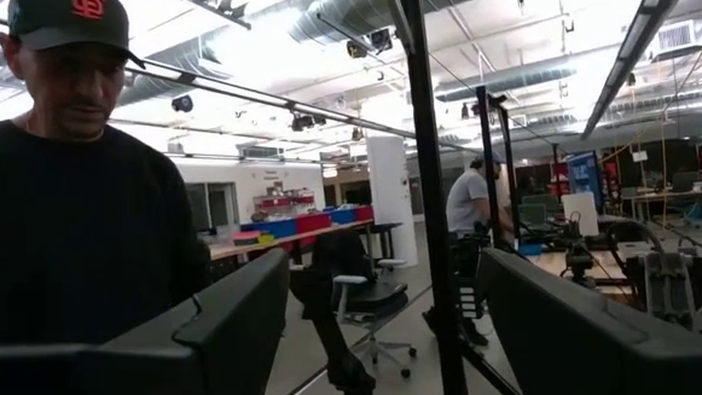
**Say the depth of pixel 164,333. (Unit: meters) Reply in plain English.**
Pixel 164,333 is at a depth of 0.06 m.

**How far back from the lens is pixel 192,36? (Unit: meters) Reply in plain English.**
The image puts pixel 192,36 at a depth of 2.96 m.

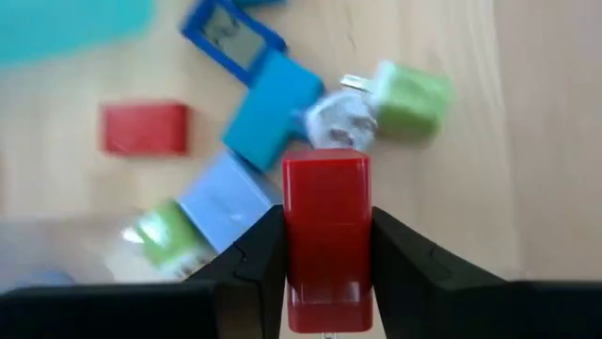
**Say the depth of pixel 23,89. (Unit: meters) Reply in plain English.**
Pixel 23,89 is at a depth of 0.25 m.

**How far back from the lens is pixel 79,86? (Unit: meters) Reply in plain English.**
The image puts pixel 79,86 at a depth of 0.24 m.

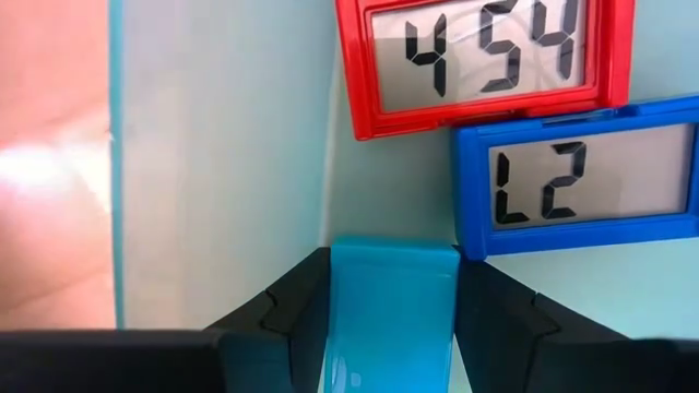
**Say the depth of pixel 305,293. (Unit: meters) Reply in plain English.**
Pixel 305,293 is at a depth of 0.07 m.

**How far back from the lens is pixel 435,246? (Unit: meters) Reply in plain English.**
The image puts pixel 435,246 at a depth of 0.09 m.

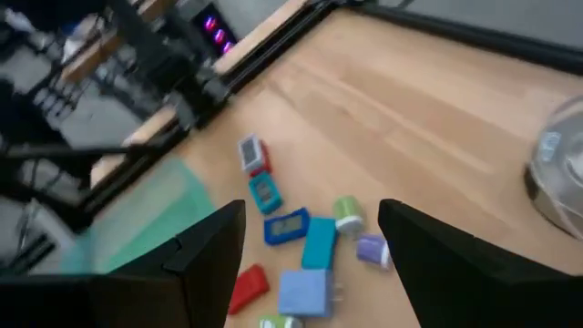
**Say the depth of pixel 103,209. (Unit: meters) Reply in plain English.**
Pixel 103,209 is at a depth of 0.65 m.

**How far back from the lens is pixel 50,181? (Unit: meters) Reply in plain English.**
The image puts pixel 50,181 at a depth of 0.59 m.

